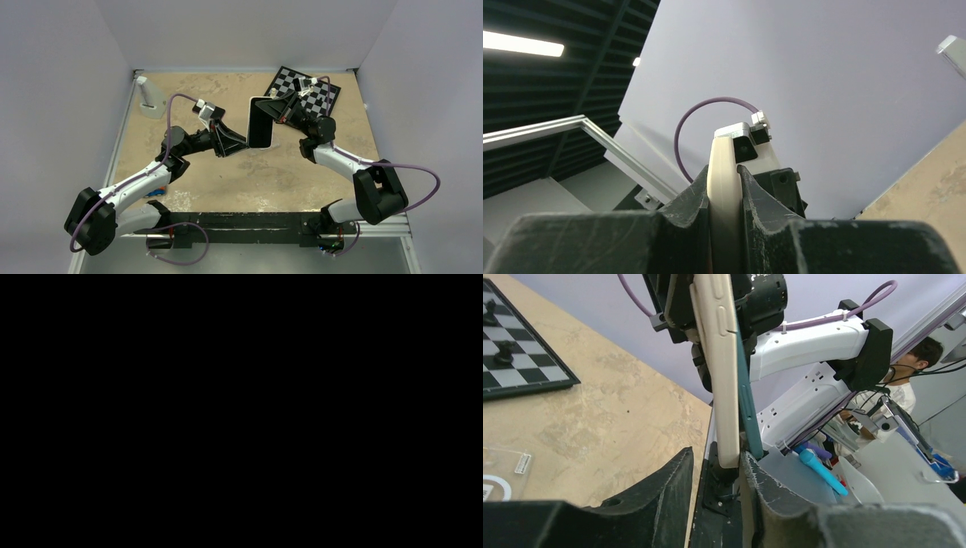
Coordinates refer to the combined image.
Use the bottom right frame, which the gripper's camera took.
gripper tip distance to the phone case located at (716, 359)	0.059 m
